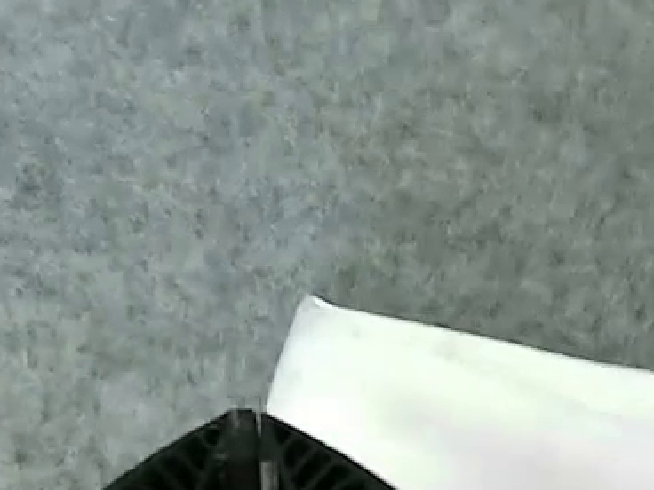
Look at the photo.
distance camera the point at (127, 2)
~0.176 m

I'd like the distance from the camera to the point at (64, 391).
~0.179 m

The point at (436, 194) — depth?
~0.188 m

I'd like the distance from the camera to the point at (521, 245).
~0.192 m

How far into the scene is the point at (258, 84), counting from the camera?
~0.181 m

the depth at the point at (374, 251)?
~0.187 m

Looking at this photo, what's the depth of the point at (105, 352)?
~0.179 m

